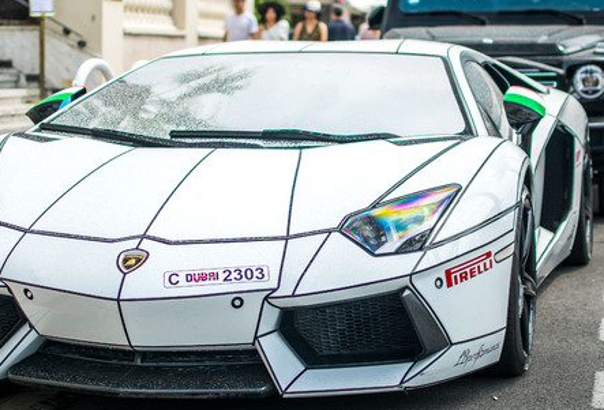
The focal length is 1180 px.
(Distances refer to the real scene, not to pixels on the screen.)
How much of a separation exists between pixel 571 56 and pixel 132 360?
5555 mm

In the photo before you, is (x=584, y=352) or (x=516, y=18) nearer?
(x=584, y=352)

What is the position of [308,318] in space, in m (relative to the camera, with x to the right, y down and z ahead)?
(0.02, 0.36, 3.74)

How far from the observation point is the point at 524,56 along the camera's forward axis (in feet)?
27.8

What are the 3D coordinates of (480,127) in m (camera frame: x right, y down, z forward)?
(0.72, -0.31, 4.74)

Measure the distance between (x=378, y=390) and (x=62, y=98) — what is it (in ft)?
7.83

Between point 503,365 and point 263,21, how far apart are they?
1187cm

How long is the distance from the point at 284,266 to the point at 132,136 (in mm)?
1205

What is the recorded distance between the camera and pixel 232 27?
594 inches

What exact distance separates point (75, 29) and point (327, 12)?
47385 millimetres

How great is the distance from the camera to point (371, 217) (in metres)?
3.87

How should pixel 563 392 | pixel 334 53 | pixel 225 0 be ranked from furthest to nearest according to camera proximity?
1. pixel 225 0
2. pixel 334 53
3. pixel 563 392

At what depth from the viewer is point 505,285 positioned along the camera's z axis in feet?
13.6

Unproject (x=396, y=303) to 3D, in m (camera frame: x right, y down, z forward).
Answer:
(0.30, 0.31, 3.76)

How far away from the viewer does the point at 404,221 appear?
387 centimetres

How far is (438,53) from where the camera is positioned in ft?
17.4

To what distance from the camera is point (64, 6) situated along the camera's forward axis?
1522cm

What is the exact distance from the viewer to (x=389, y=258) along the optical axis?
147 inches

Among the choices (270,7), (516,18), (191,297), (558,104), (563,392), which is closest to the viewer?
(191,297)

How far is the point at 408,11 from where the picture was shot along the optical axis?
9648mm

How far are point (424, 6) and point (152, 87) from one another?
16.1 ft

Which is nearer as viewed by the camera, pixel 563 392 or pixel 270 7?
pixel 563 392

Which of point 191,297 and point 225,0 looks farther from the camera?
point 225,0
